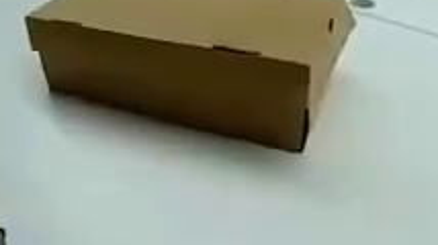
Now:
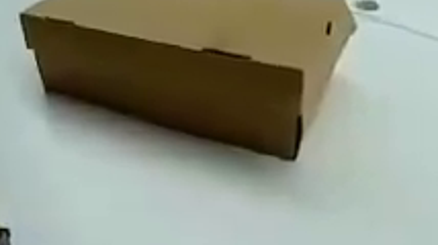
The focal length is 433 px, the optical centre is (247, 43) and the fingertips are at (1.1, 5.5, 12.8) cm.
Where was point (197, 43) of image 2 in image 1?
[206, 41]
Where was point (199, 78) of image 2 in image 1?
[207, 75]
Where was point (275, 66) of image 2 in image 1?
[283, 61]
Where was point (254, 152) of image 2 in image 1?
[262, 146]
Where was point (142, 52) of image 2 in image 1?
[150, 51]
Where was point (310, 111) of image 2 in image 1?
[314, 105]
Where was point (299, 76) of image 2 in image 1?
[305, 71]
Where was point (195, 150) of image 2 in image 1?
[203, 145]
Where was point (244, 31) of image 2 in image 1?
[249, 29]
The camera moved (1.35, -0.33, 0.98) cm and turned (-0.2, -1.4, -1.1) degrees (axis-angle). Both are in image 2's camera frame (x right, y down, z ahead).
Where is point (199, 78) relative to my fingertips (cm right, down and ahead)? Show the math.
Same point in image 1: (207, 75)
Lens distortion: small
Corrected for the turn = (207, 75) rotated by (0.2, 1.4, 1.1) degrees = (217, 73)
Disparity in x = 217 - 199 = 18 px
Pixels from centre = 217 - 247 = -30 px
Depth = (focal length · move right - pixels from centre · move ahead) / disparity = (433 · 1.35 - (-30) · 0.98) / 18 = (584.55 - (-29.4)) / 18 = 613.95 / 18 = 34.1 cm
Right of the camera = (x - centre x) · depth / focal length = (199 - 247) · 34.1 / 433 = -3.8 cm
Down from the camera = (y - centre y) · depth / focal length = (78 - 43) · 34.1 / 433 = 2.8 cm
From the fingertips = (right, down, depth) - fingertips = (-3.8, 2.8, 34.1) - (1.1, 5.5, 12.8) = (-4.9, -2.7, 21.3) cm
Would the fingertips close on that exact spot? no
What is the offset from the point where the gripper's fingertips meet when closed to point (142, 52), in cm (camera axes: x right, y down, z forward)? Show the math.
Same point in image 1: (150, 51)
Lens distortion: small
Corrected for the turn = (150, 51) rotated by (0.2, 1.4, 1.1) degrees = (161, 48)
Disparity in x = 161 - 142 = 19 px
Pixels from centre = 161 - 247 = -86 px
Depth = (focal length · move right - pixels from centre · move ahead) / disparity = (433 · 1.35 - (-86) · 0.98) / 19 = (584.55 - (-84.28)) / 19 = 668.83 / 19 = 35.2 cm
Right of the camera ≈ -8.7 cm
Down from the camera ≈ 0.7 cm
From the fingertips = (right, down, depth) - fingertips = (-8.7, 0.7, 35.2) - (1.1, 5.5, 12.8) = (-9.8, -4.8, 22.4) cm
Would the fingertips close on that exact spot? no
